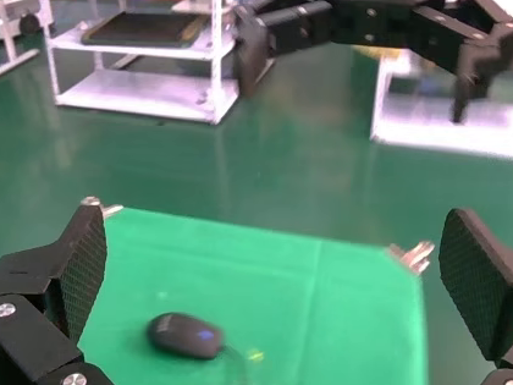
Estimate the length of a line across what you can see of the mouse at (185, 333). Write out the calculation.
Actual span ~ 5.2 cm
Edge pixels: (179, 355), (191, 315)
Span in the image = sqrt((191 - 179)**2 + (355 - 315)**2) = 42 px
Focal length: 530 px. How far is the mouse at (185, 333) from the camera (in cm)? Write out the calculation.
Depth = focal length * actual span / span in the image = 530 * 5.2 / 42 = 65.6 cm
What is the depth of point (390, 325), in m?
0.703
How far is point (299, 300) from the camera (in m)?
0.741
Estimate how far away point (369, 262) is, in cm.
79.7
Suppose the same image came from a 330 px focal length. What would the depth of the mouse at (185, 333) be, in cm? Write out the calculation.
Depth = focal length * actual span / span in the image = 330 * 5.2 / 42 = 40.9 cm
